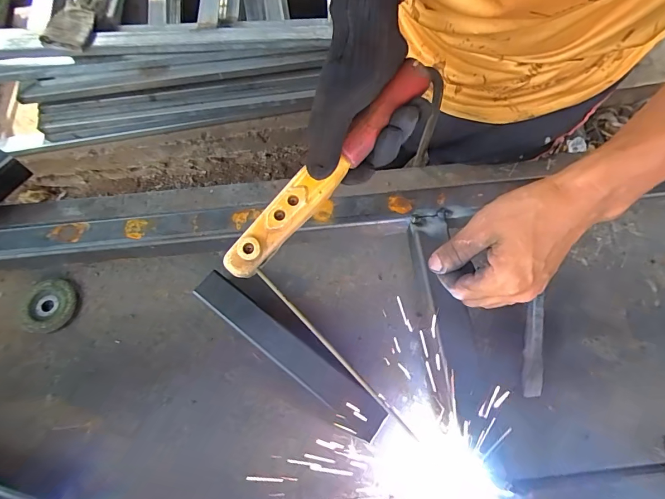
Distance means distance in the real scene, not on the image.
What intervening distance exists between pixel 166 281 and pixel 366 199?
0.284 metres

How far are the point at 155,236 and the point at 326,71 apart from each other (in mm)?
256

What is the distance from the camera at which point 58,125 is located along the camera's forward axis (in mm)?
1109

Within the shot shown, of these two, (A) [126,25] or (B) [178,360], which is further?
(A) [126,25]

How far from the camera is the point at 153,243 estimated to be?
1.386 ft

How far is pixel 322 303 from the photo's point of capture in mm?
490

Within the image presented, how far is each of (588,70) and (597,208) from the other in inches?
8.28

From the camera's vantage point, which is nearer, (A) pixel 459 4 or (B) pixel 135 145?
(A) pixel 459 4

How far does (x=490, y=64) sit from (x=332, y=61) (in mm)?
199

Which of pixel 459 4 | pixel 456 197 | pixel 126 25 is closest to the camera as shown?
pixel 459 4

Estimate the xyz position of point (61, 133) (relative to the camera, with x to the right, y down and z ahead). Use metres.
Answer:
(-0.804, -0.344, 1.126)

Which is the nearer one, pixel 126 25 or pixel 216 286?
pixel 216 286

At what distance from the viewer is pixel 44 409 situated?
0.437 m

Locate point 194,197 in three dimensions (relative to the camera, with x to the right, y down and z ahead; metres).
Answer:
(-0.201, -0.076, 0.552)

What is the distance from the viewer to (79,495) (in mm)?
384

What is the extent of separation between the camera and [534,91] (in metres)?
0.427

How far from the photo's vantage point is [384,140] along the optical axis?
0.328m

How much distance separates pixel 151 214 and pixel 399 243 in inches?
13.81

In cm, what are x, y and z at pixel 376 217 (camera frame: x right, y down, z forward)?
(5.1, -3.7, 44.1)

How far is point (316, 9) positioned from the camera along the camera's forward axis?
161.0 cm

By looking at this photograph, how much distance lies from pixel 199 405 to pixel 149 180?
114.0 centimetres

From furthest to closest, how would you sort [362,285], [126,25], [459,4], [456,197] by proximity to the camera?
1. [126,25]
2. [362,285]
3. [456,197]
4. [459,4]

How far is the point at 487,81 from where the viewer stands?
431 mm
